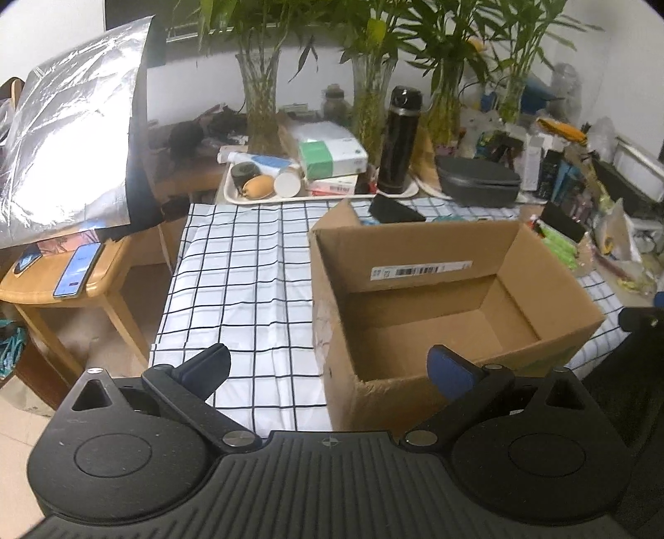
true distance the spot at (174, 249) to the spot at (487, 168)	90.9 centimeters
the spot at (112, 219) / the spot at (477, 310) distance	69.1 centimeters
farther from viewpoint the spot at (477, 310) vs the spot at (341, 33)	The spot at (341, 33)
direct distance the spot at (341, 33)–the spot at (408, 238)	57.0 centimeters
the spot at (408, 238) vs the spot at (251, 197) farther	The spot at (251, 197)
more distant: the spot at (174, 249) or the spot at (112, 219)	The spot at (174, 249)
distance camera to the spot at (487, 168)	63.2 centimeters
